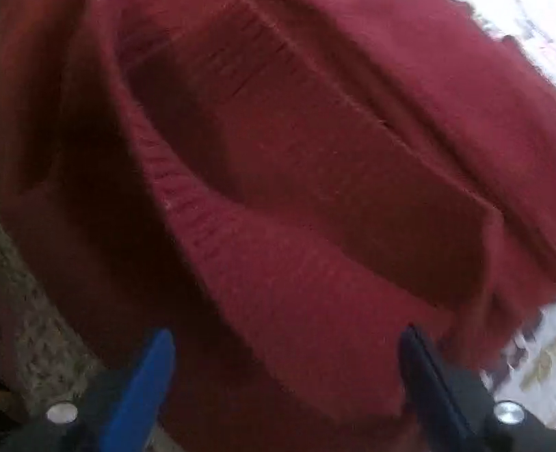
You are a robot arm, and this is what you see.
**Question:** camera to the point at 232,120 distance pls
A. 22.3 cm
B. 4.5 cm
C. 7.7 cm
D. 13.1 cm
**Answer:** A. 22.3 cm

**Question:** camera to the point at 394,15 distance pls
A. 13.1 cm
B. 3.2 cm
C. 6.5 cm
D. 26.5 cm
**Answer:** D. 26.5 cm

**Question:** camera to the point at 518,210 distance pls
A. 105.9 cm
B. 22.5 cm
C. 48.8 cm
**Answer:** B. 22.5 cm

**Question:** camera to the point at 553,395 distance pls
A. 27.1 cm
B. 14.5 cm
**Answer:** A. 27.1 cm

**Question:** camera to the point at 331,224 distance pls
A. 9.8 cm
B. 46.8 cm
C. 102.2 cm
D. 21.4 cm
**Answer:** D. 21.4 cm

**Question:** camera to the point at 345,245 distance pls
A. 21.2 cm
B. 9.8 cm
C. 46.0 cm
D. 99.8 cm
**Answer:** A. 21.2 cm

